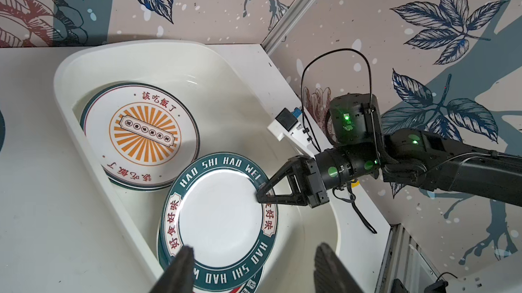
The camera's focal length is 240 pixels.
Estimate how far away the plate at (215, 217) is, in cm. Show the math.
Real size ≈ 18.5 cm
Opposite edges: (178, 176), (263, 263)
Size in pixels = √((263 − 178)² + (263 − 176)²) = 122 px
Depth = focal length × real size ÷ size in pixels = 240 × 18.5 ÷ 122 = 36.4 cm
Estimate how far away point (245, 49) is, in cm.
79.3
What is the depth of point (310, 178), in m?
0.36
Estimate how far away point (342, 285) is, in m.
0.07
